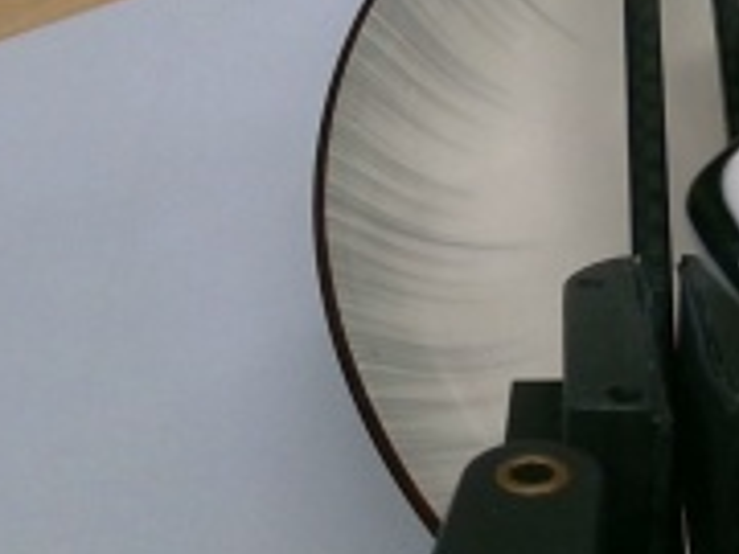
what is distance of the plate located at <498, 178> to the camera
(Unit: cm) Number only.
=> 14.9
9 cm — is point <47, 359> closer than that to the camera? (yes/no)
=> no
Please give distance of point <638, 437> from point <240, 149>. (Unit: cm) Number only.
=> 12.4
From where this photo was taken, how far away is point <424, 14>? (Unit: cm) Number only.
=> 15.1
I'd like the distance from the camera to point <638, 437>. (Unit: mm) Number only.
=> 74
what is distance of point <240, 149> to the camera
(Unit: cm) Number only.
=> 18.2
